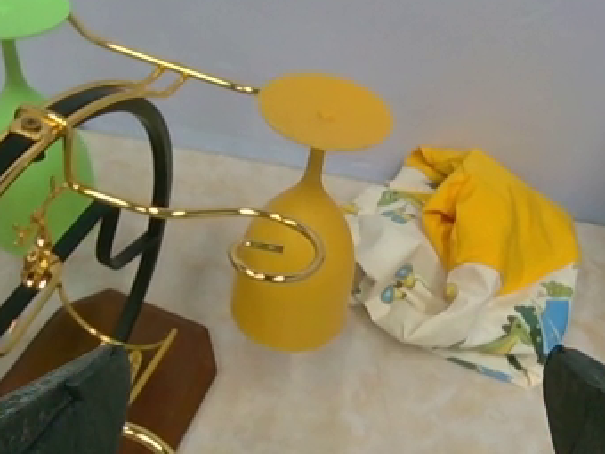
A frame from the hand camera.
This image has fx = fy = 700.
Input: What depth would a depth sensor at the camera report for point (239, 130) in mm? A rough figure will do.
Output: around 759 mm
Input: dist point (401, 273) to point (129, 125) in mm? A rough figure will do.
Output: around 340 mm
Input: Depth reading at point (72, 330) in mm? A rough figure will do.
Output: around 552 mm
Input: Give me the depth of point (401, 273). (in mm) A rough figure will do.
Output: around 607 mm
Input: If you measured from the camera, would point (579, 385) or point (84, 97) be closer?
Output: point (579, 385)
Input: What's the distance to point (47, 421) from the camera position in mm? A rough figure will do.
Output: around 110 mm
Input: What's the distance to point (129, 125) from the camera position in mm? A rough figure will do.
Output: around 756 mm
